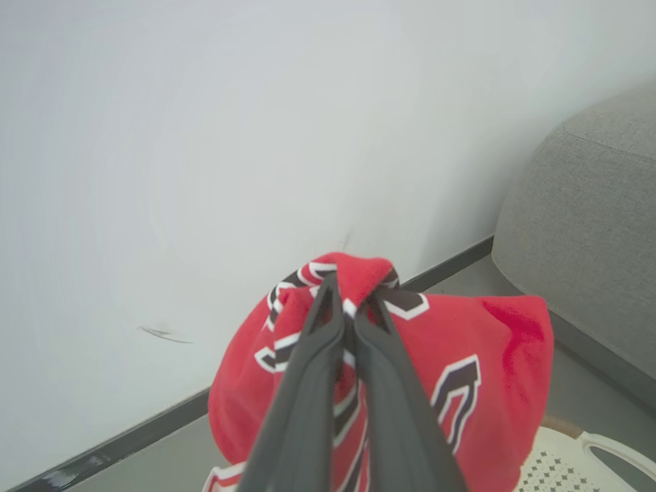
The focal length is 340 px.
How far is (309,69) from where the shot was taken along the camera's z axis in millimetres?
307

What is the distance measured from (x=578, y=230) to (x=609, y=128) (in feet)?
0.38

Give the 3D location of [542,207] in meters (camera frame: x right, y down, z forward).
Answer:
(0.259, -0.046, 0.380)

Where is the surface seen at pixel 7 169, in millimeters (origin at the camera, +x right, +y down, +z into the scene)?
(-234, -56, 245)

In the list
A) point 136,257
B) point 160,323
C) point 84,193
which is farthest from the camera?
point 160,323

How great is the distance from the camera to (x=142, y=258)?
13.00 inches

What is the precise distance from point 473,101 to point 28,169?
1.547 feet

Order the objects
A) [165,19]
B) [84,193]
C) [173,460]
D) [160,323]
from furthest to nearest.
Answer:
[173,460]
[160,323]
[84,193]
[165,19]

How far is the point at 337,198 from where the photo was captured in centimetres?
40.3

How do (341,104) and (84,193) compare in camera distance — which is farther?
(341,104)

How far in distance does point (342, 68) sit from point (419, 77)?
103 mm

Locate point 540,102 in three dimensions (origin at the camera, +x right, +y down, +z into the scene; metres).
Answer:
(0.337, -0.228, 0.489)

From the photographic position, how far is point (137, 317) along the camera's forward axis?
1.184 ft

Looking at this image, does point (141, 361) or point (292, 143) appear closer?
point (292, 143)

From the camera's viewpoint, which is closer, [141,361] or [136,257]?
[136,257]

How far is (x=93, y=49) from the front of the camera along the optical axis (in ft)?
0.76

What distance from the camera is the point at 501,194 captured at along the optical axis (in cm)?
57.2

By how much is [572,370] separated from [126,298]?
57.8cm

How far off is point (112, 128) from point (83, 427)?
358 mm

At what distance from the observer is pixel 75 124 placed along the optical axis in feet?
0.82

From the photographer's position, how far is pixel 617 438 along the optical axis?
0.38 m

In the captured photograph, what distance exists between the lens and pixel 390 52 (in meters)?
0.33

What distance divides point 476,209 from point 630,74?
427mm
